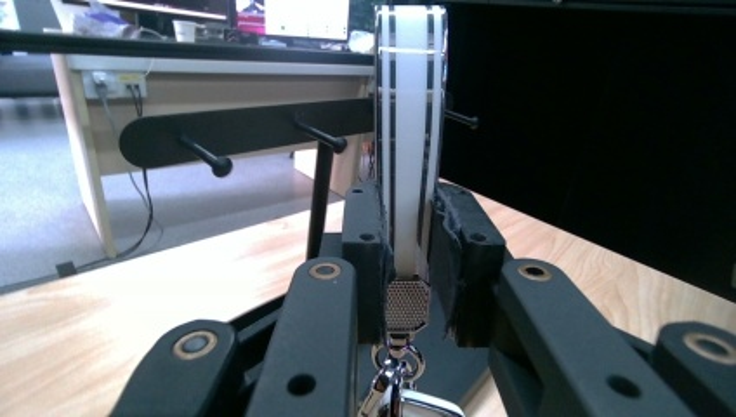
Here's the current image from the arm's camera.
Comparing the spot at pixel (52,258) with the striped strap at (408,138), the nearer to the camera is the striped strap at (408,138).
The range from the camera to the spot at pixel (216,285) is 14.3 in.
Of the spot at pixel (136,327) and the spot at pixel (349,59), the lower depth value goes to the spot at pixel (136,327).
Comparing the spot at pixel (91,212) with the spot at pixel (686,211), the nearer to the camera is the spot at pixel (686,211).
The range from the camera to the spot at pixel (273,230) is 18.3 in.
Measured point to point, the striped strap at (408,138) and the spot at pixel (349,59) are 54.5 in apart.
